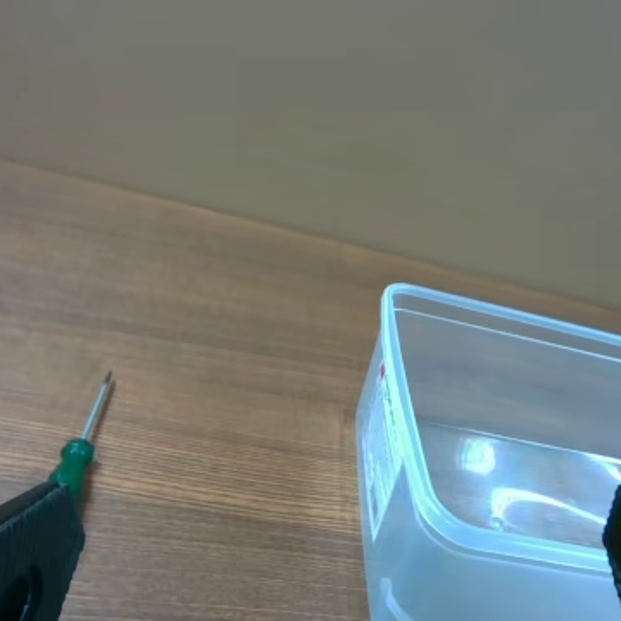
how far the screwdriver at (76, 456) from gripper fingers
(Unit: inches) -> roughly 9 in
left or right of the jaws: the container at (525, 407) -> Right, judging by the image.
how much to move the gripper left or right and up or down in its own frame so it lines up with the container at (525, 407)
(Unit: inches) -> The alignment correction needed for the container at (525, 407) in the gripper's own frame is 5 in to the right and 6 in down.
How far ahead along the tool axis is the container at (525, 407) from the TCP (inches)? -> 10 in from the fingertips.
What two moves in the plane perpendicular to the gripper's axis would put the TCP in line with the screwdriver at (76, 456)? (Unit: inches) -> Move the gripper 5 in to the left and 4 in down.
